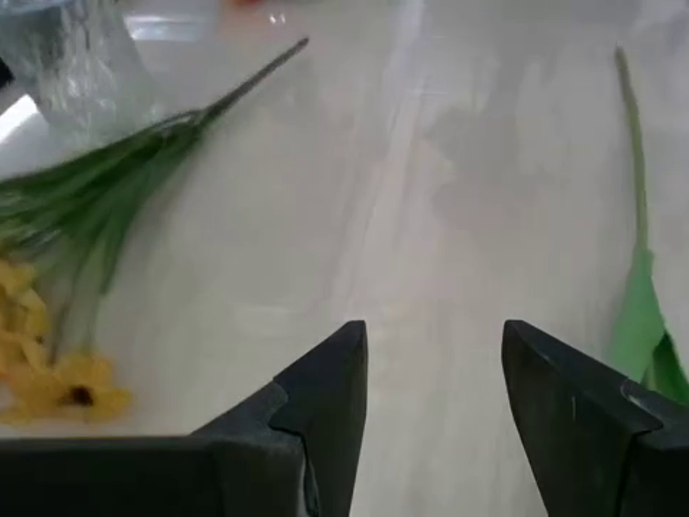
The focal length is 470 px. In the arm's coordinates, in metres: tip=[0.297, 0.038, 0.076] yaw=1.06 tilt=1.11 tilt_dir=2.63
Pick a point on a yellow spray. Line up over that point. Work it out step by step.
Yellow spray: at (15, 331)
Where the gripper would land: (422, 462)
Offset right in the image ≈ -0.151 m
Offset up in the image ≈ 0.039 m
Image right, in the arm's axes = (cos(yaw), sin(yaw)) = (cos(1.06), sin(1.06)) = (0.489, 0.872)
Image up, in the arm's axes = (-sin(yaw), cos(yaw)) = (-0.872, 0.489)
Move = offset right × image right + offset up × image up = -0.151 × (0.489, 0.872) + 0.039 × (-0.872, 0.489) = (-0.108, -0.113) m
Goal = tip + move = (0.297, 0.038) + (-0.108, -0.113) = (0.189, -0.075) m
Length of the move = √((-0.108)² + (-0.113)²) = 0.156 m
Lined up already (within 0.02 m)? 0.156 ≥ 0.02, so no
